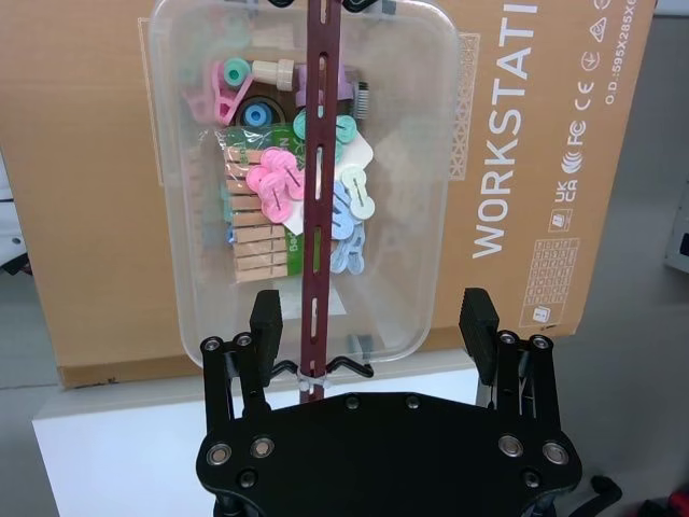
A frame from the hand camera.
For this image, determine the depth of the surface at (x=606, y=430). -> Roughly 58.2 inches.
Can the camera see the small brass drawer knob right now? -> no
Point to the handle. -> (x=314, y=194)
